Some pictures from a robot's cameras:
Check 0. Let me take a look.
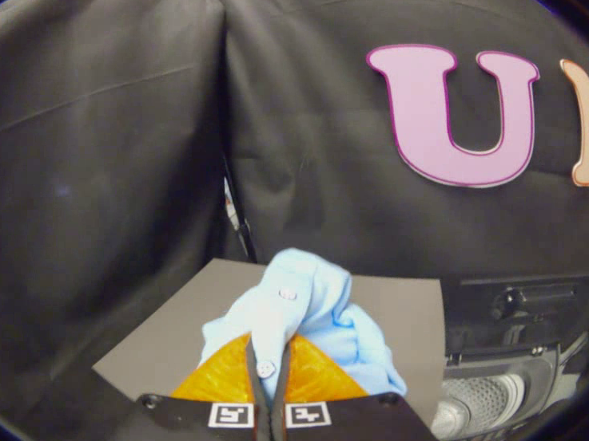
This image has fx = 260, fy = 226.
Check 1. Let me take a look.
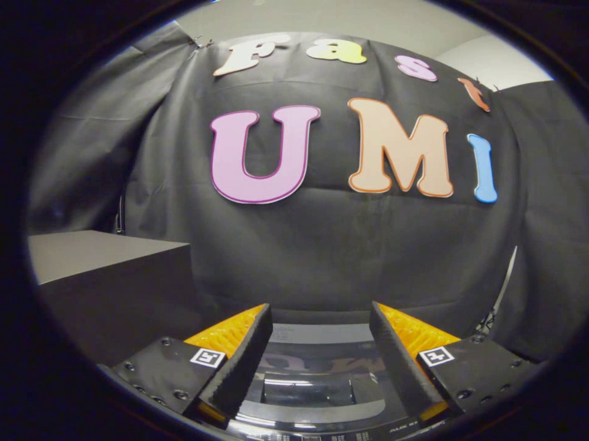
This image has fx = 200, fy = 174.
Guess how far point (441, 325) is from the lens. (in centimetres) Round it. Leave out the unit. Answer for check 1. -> 47
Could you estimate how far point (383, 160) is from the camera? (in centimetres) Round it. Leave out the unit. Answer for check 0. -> 46
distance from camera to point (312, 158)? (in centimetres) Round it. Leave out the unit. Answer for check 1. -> 46
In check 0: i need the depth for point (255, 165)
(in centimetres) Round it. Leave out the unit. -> 53
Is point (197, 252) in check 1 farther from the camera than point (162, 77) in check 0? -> Yep
